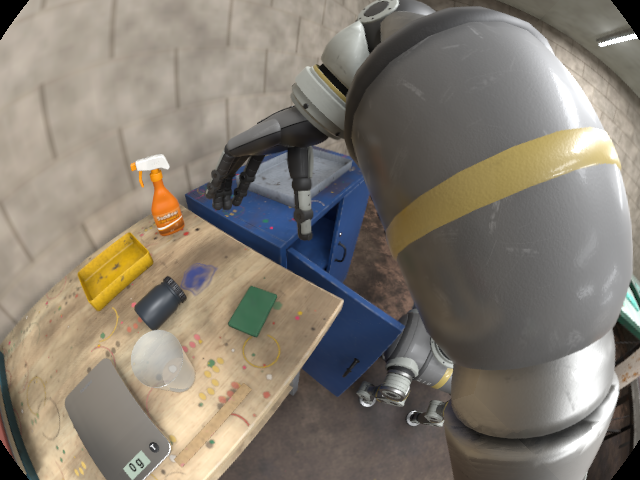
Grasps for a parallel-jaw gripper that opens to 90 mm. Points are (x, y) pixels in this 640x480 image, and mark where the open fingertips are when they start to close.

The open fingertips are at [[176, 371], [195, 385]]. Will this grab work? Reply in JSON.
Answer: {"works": true}

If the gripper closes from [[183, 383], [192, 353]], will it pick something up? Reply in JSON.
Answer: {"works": false, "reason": "finger_hits_object"}

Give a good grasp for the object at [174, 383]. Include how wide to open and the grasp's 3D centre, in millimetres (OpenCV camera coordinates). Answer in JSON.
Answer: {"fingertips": [[168, 399], [198, 357]], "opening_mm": 86, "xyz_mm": [-199, 201, 245]}

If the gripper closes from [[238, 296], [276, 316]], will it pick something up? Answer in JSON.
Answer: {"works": true}

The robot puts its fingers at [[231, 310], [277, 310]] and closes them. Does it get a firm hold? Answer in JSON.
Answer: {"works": true}

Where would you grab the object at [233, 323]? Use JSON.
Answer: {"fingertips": [[234, 304], [273, 319]]}

